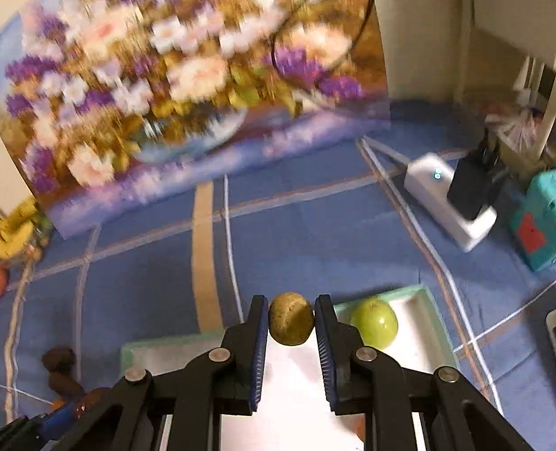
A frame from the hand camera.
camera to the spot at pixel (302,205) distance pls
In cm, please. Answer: It's about 31.4 centimetres away.
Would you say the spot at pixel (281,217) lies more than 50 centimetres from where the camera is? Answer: nope
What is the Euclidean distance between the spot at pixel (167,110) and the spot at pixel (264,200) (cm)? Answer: About 17.2 centimetres, straight-line.
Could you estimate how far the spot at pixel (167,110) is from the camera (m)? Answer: It's 0.305 metres away.
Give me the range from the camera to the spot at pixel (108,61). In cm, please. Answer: I'd say 24.6 centimetres.
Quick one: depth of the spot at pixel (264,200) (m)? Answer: Close to 0.332 metres.
